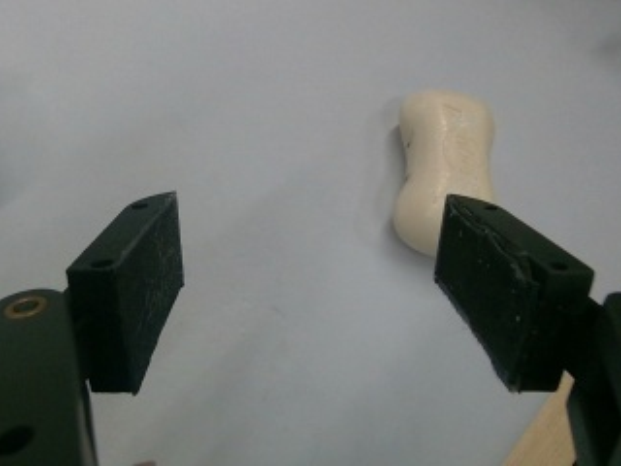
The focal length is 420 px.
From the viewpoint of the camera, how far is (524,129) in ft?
0.86

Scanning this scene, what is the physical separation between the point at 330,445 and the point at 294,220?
0.10 m

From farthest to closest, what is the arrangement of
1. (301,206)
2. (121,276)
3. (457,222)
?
(301,206) > (457,222) > (121,276)

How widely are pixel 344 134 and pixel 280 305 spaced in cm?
10.3

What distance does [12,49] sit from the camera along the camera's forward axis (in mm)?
214

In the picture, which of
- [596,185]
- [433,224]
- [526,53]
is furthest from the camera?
[526,53]

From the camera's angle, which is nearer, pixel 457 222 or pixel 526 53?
pixel 457 222

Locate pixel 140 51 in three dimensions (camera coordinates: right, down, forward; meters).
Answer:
(-0.095, -0.102, 0.229)

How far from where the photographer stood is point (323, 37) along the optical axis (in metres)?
0.26

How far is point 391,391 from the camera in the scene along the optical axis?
7.14 inches

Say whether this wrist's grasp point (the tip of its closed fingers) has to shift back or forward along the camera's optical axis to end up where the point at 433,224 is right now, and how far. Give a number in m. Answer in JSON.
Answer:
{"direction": "forward", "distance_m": 0.081}

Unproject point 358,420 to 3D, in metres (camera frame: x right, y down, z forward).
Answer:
(0.019, 0.077, 0.174)

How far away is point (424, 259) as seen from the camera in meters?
0.21

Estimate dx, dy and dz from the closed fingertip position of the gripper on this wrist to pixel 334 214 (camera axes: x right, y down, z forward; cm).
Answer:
(1.4, -0.5, 10.4)

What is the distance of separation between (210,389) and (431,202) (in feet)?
0.40

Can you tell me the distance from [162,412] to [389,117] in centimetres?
19.0

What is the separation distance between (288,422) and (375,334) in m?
0.05

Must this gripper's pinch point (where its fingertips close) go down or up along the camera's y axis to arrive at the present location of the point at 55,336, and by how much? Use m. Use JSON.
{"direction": "down", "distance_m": 0.020}

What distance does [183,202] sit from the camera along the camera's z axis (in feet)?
0.65

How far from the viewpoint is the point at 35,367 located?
5.6cm

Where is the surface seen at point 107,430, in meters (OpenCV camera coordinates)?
(-0.076, 0.074, 0.153)

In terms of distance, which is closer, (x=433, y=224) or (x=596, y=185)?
(x=433, y=224)

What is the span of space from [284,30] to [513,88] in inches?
5.84

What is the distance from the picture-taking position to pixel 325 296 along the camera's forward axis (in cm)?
19.3

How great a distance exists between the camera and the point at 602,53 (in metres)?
0.31

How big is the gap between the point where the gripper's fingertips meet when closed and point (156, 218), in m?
0.04

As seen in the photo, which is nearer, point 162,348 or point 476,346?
point 162,348
